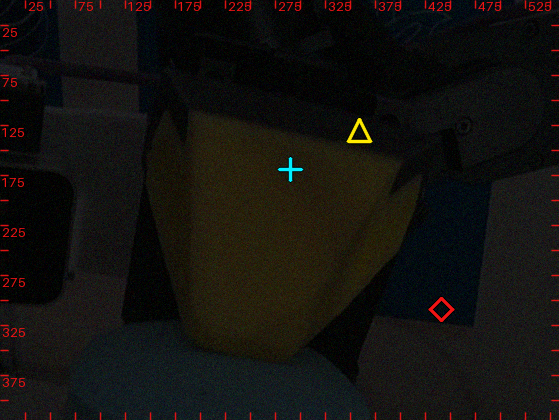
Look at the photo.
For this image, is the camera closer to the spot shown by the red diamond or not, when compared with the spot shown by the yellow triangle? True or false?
false
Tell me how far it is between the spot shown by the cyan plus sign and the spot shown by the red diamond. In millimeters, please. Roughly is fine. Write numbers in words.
six hundred fifty-four millimetres
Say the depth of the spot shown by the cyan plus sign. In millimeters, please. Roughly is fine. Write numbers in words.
eighty-eight millimetres
